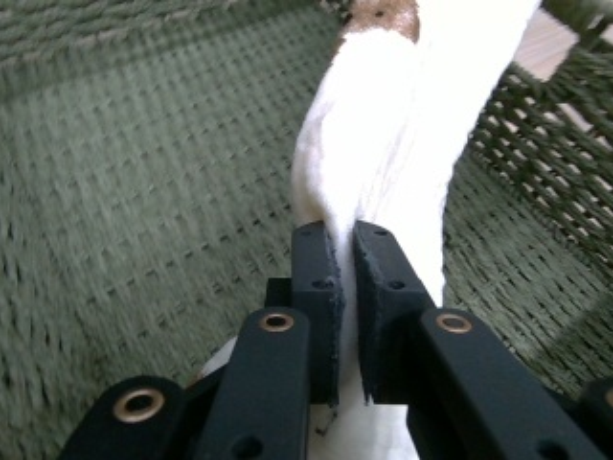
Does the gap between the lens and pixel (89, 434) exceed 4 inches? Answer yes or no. No
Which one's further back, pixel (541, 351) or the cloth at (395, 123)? Pixel (541, 351)
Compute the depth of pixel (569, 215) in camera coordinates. 9.4 inches
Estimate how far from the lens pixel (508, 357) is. 2.5 inches
